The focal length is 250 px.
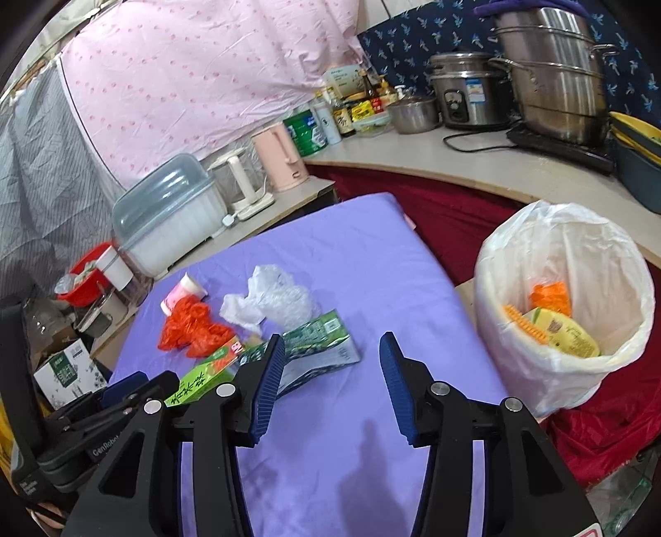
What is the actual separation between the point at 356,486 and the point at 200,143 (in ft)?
3.479

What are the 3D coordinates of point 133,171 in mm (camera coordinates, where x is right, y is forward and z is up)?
(-730, 665, 389)

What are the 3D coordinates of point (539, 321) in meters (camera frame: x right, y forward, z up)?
(0.295, 0.272, -0.063)

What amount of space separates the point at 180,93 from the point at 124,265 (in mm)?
646

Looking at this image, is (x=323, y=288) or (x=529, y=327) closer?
(x=529, y=327)

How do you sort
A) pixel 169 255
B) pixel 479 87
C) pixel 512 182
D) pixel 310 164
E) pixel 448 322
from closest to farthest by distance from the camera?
pixel 448 322 → pixel 512 182 → pixel 479 87 → pixel 169 255 → pixel 310 164

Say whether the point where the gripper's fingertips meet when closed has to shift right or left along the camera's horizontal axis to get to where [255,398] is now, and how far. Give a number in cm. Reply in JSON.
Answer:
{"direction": "left", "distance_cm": 2.6}

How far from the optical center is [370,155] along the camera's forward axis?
26.24 inches

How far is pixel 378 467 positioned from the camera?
6.70 inches

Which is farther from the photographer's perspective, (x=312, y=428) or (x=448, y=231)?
(x=448, y=231)

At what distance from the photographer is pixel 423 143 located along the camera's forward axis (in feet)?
2.014

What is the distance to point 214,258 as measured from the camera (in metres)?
0.575

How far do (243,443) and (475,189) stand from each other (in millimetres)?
517

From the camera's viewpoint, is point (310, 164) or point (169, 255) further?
point (310, 164)

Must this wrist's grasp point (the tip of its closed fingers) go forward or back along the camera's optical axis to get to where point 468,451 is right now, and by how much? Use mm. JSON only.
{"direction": "back", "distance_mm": 82}

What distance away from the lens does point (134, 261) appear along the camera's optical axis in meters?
0.641

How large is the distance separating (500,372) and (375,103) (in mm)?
1129

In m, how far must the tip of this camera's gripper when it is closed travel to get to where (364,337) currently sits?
0.159

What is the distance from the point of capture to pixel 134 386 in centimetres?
16.6

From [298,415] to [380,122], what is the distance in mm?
918

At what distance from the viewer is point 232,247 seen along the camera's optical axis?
0.578m

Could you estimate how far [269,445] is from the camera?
8.32 inches

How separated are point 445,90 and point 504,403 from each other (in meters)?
0.810

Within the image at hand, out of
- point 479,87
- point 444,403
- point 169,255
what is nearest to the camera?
point 444,403

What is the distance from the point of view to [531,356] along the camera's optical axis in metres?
0.168

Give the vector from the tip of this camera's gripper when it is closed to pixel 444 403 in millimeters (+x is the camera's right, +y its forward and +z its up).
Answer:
(33, -63, -2)

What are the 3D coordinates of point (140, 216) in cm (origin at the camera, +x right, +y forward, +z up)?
(-60.6, 62.6, 19.3)
